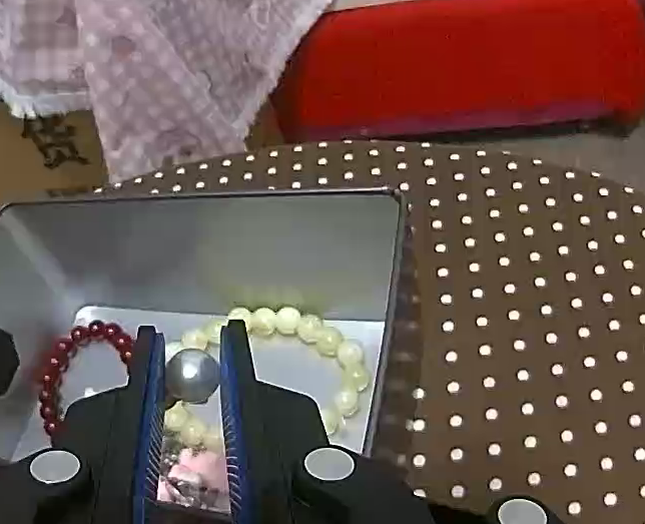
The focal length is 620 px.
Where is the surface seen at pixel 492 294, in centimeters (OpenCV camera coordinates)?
(6.2, 1.2, 22.1)

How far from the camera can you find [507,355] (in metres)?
0.204

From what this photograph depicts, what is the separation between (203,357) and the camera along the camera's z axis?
0.444 ft

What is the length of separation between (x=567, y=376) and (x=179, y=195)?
14.0 centimetres

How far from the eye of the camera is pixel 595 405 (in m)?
0.185

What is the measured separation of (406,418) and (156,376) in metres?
0.115

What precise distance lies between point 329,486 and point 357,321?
140mm

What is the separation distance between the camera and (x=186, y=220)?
0.628ft

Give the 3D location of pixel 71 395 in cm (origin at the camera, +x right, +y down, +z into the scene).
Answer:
(-9.5, 5.4, 22.3)

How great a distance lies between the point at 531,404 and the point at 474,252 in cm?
6.6

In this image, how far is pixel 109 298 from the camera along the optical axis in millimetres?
239

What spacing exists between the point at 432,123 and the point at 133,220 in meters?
1.081

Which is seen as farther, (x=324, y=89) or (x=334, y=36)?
(x=324, y=89)

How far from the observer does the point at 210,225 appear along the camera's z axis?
19.2cm

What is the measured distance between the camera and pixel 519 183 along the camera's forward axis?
0.250m

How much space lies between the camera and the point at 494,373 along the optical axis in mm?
201

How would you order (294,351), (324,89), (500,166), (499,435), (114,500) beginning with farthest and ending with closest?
(324,89) > (500,166) > (294,351) > (499,435) > (114,500)

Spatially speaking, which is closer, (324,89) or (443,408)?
(443,408)

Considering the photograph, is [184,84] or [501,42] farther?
[501,42]

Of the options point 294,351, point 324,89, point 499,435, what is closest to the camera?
point 499,435

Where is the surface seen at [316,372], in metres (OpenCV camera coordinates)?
(-0.001, 0.038, 0.213)

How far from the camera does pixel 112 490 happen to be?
0.247 ft

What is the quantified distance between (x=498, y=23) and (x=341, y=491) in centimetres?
109.8
